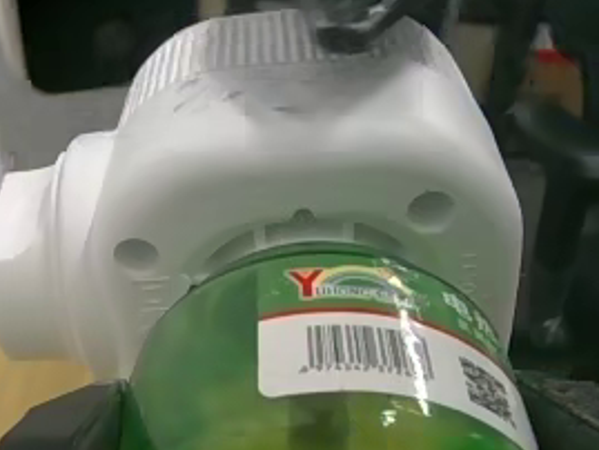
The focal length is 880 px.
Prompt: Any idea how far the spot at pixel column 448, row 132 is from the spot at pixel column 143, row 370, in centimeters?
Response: Approximately 4 cm.

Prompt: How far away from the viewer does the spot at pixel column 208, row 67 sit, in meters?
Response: I'd estimate 0.11 m.

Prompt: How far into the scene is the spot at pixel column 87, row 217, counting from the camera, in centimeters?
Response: It's about 12 cm away.

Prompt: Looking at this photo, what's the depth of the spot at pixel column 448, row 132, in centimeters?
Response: It's 10 cm away.

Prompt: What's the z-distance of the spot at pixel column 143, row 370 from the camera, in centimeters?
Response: Estimated at 9 cm.

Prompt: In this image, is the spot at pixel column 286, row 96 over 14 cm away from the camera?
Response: nope

